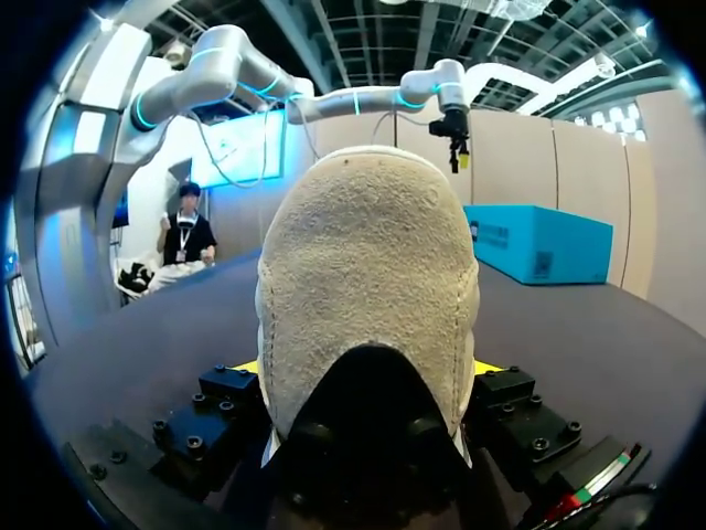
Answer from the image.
Input: Could you figure out which of point (x=459, y=127) and point (x=357, y=335) is farther away?
Output: point (x=459, y=127)
Input: What's the difference between how far point (x=421, y=149) is and how far point (x=289, y=353) is from the camera in m? Leave out the unit.
Output: 1.471
Input: Are the camera and point (x=284, y=247) separated by more than 0.12m? Answer yes or no.
Output: no
Input: Please tell me the depth of point (x=223, y=195) as seen from the camera. (in m) Leave out the unit.
Output: 1.882
